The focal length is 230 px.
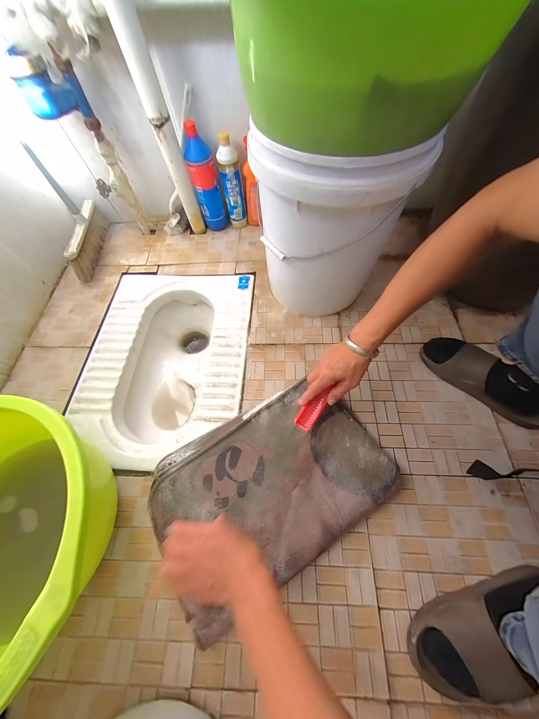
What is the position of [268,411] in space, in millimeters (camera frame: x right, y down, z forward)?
(-2, 114, 510)

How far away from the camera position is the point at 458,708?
31.9 cm

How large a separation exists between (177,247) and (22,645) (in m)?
0.84

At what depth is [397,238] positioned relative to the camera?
0.63 meters

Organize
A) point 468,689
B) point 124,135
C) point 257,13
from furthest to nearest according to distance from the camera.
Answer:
point 124,135 > point 468,689 > point 257,13

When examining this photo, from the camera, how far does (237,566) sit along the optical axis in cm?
29.2

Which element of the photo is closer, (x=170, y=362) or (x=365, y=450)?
(x=365, y=450)

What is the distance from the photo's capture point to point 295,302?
59.3 cm

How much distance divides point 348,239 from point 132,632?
71.9 centimetres

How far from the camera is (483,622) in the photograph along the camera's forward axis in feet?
1.04

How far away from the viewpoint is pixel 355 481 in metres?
0.43

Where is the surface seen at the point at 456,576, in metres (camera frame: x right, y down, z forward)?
(0.304, 0.352, 0.379)

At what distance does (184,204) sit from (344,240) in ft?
1.86

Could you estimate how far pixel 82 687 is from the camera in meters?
0.34

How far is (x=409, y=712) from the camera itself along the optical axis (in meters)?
0.32

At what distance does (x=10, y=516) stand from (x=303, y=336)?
0.67 meters

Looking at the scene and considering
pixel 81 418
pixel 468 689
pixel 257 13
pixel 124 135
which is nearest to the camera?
pixel 257 13

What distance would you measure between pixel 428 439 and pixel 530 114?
19.46 inches

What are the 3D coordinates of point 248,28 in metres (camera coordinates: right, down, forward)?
(-0.020, -0.315, 0.222)

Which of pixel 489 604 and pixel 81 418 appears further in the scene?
pixel 81 418

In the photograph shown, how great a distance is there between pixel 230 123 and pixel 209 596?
3.116 feet

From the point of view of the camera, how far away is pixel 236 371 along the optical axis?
22.51 inches
